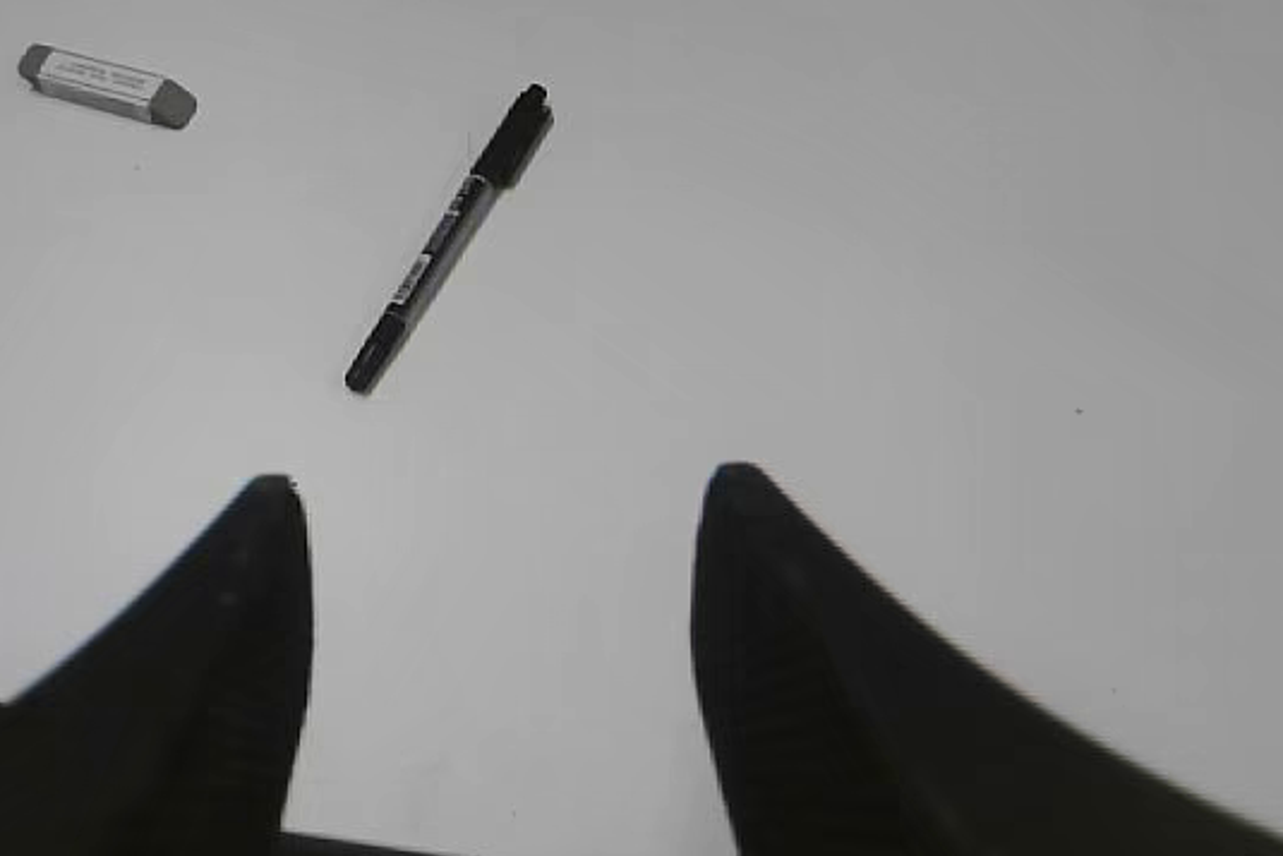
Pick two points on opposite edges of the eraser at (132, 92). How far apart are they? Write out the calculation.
True size ≈ 6.7 cm
Edge pixels: (19, 64), (196, 109)
Size in the image = √((196 − 19)² + (109 − 64)²) = 183 px
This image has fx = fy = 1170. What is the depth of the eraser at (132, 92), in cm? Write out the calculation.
Depth = focal length × true size / size in the image = 1170 × 6.7 / 183 = 42.8 cm
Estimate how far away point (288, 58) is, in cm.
45.8
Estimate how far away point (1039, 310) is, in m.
0.406
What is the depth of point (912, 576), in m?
0.358
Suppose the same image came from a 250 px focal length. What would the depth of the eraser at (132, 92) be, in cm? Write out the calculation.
Depth = focal length × true size / size in the image = 250 × 6.7 / 183 = 9.2 cm
